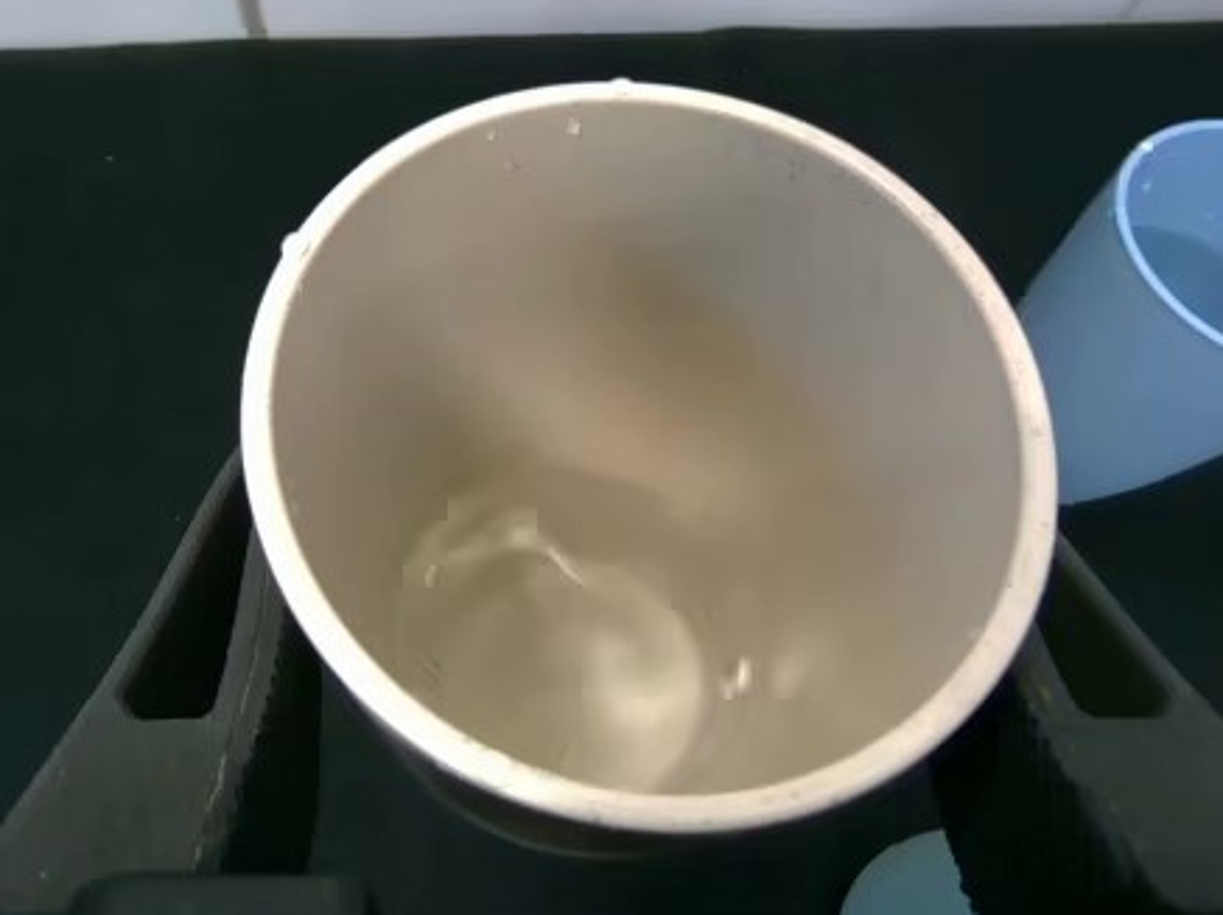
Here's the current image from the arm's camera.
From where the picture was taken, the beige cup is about 125mm away.
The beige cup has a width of 70mm.
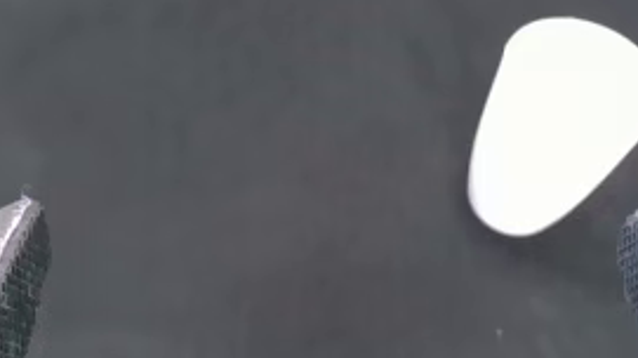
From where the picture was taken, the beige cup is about 366mm away.
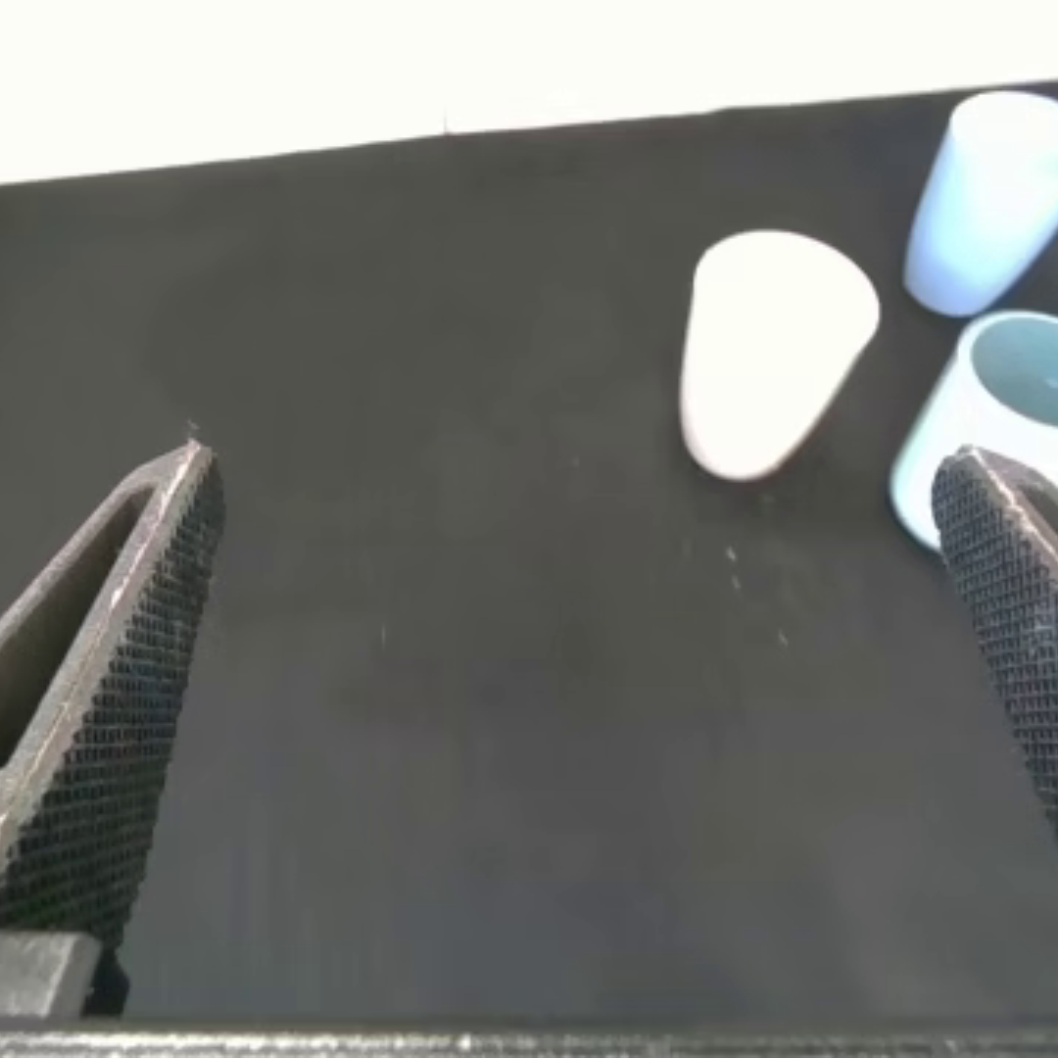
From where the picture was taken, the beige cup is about 406mm away.
